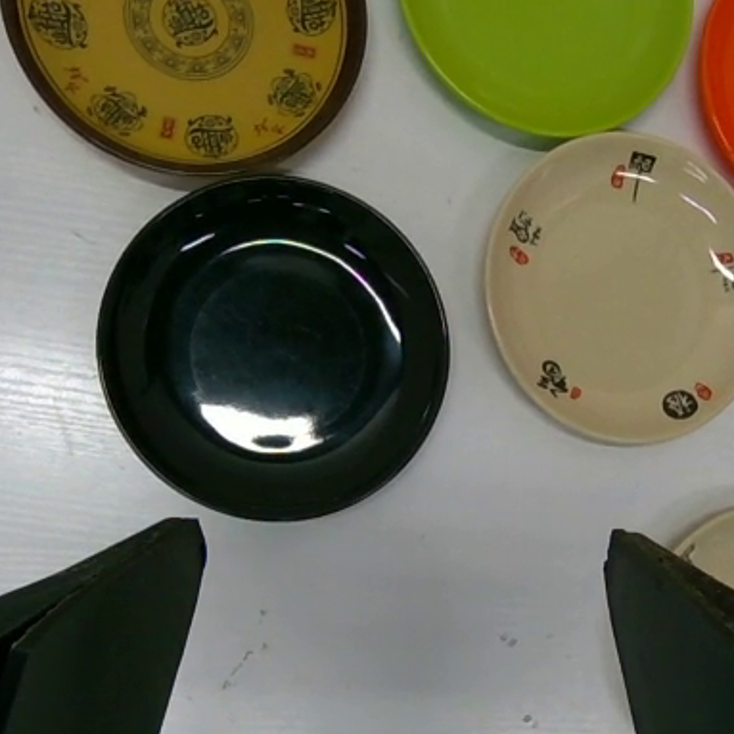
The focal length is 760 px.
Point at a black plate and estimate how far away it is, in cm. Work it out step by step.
Position in the image: (273, 349)
Endpoints: (98, 348), (447, 348)
Apparent size = 447 − 98 = 349 px
Real size ≈ 14.8 cm
Depth = focal length × real size / apparent size = 760 × 14.8 / 349 = 32.2 cm
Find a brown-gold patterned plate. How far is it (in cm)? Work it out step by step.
Position in the image: (184, 81)
Endpoints: (33, 82), (353, 82)
Apparent size = 353 − 33 = 320 px
Real size ≈ 13.2 cm
Depth = focal length × real size / apparent size = 760 × 13.2 / 320 = 31.4 cm
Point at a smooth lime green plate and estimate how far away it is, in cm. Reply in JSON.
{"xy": [554, 62], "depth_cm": 36.7}
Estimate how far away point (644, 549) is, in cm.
12.6
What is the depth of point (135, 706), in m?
0.119
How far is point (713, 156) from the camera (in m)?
0.392
